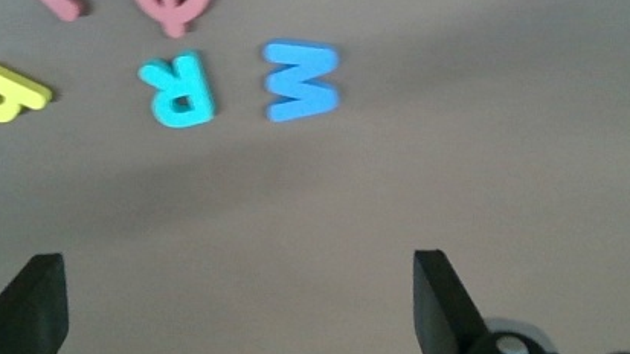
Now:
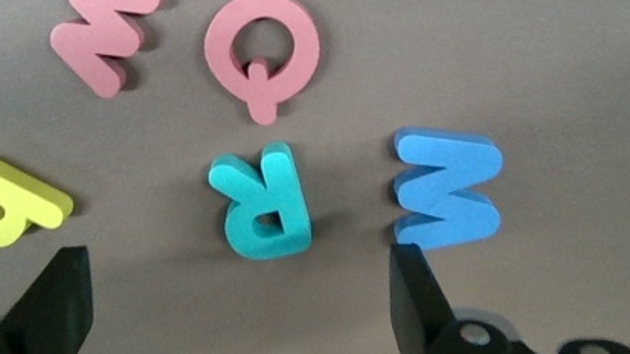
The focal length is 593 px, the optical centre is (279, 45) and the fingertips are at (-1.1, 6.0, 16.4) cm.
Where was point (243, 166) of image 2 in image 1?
[163, 65]
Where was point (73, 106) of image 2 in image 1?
[46, 27]
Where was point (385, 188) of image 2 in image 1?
[260, 79]
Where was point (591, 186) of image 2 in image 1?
[400, 77]
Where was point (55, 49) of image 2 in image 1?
out of view
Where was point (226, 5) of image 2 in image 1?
out of view
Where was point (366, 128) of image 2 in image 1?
[246, 39]
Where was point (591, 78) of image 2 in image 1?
[396, 5]
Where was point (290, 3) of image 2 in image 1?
out of view
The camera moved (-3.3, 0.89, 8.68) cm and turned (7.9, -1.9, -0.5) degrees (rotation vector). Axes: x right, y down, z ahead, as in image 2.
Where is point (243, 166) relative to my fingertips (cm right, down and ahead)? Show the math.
In image 1: (163, 65)
Lens distortion: small
Corrected for the turn = (163, 65) rotated by (-7.9, 1.9, 0.5) degrees = (181, 146)
Disparity in x = 181 − 243 = -62 px
Pixels from centre = 181 − 279 = -98 px
Depth = (focal length × move right − pixels from centre × move ahead) / disparity = (593 × (-3.3) − (-98) × 8.68) / (-62) = (-1956.9 − (-850.64)) / (-62) = -1106.26 / (-62) = 17.8 cm
Right of the camera = (x − centre x) × depth / focal length = (243 − 279) × 17.8 / 593 = -1.1 cm
Down from the camera = (y − centre y) × depth / focal length = (166 − 45) × 17.8 / 593 = 3.6 cm
From the fingertips = (right, down, depth) − fingertips = (-1.1, 3.6, 17.8) − (-1.1, 6.0, 16.4) = (0.0, -2.4, 1.4) cm
Would the fingertips close on that exact spot? no
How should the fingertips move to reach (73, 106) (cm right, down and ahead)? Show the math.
In image 1: (46, 27)
Lens distortion: small
Corrected for the turn = (46, 27) rotated by (-7.9, 1.9, 0.5) degrees = (67, 107)
Disparity in x = 67 − 73 = -6 px, too small to triangulate
Depth by eye ≈ 18.0 cm
Right of the camera = (x − centre x) × depth / focal length = (73 − 279) × 18.0 / 593 = -6.3 cm
Down from the camera = (y − centre y) × depth / focal length = (106 − 45) × 18.0 / 593 = 1.9 cm
From the fingertips = (right, down, depth) − fingertips = (-6.3, 1.9, 18.0) − (-1.1, 6.0, 16.4) = (-5.2, -4.1, 1.6) cm
Would the fingertips close on that exact spot? no
